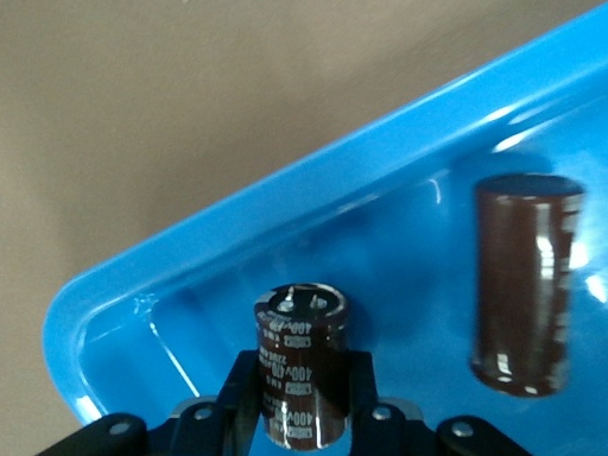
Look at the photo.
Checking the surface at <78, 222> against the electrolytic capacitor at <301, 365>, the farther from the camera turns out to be the surface at <78, 222>.
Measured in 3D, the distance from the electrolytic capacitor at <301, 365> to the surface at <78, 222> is 10.3 centimeters.
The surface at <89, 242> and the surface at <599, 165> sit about 17.8 centimeters from each other.
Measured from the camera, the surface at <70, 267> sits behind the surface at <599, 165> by 5.4 centimeters.
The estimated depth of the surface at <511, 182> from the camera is 12.7 centimeters.
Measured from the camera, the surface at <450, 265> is 15.0 centimeters away.
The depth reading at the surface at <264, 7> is 13.9 centimeters.
